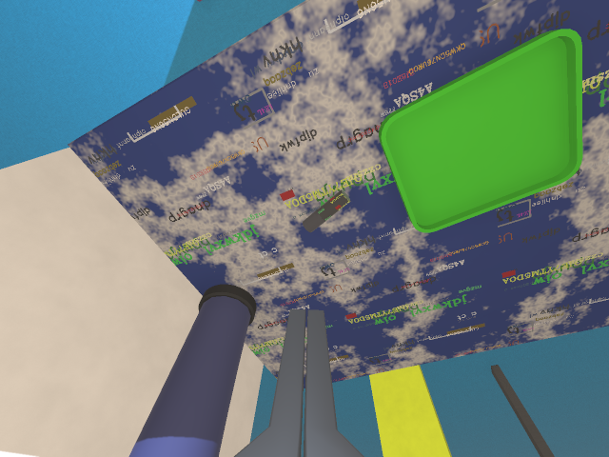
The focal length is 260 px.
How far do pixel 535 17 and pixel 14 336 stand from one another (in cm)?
58.7

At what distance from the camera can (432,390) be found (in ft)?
7.405

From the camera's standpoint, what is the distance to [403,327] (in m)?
0.449

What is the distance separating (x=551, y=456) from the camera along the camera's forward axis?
155.0 centimetres

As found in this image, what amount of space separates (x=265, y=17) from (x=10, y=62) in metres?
1.080

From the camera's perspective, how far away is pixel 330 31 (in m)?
0.241

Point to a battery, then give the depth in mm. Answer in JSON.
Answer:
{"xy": [326, 210], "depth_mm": 318}

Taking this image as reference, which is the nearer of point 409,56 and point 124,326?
point 409,56

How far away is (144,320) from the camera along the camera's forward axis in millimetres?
411

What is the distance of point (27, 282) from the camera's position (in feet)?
0.971

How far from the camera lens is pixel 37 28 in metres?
1.018

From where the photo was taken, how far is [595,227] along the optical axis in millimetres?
335

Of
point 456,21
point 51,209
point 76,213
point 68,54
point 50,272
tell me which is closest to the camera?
point 456,21

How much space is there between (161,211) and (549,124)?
0.459 m

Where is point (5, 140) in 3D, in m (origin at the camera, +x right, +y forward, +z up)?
(-1.434, 1.254, 0.422)

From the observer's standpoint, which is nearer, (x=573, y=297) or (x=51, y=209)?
(x=51, y=209)

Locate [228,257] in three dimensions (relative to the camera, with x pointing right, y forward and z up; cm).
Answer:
(-11.1, 38.3, -4.3)

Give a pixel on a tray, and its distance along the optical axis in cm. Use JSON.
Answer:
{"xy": [490, 133], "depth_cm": 27.9}

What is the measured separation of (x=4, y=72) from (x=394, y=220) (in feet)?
5.596
